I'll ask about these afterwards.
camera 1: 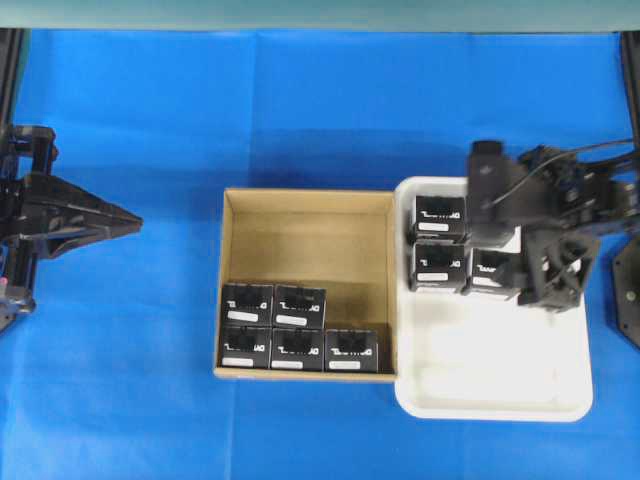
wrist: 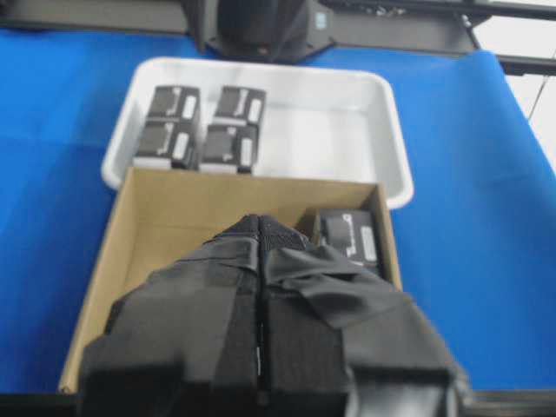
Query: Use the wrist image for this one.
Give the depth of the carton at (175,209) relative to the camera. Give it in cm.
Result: 50.7
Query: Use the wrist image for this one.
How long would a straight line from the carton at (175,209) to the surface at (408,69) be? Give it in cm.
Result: 40.9
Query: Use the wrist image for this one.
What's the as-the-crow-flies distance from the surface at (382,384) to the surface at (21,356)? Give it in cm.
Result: 40.6
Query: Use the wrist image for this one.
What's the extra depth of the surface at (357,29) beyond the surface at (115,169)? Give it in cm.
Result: 28.8
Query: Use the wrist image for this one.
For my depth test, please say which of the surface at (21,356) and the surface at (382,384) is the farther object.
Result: surface at (21,356)
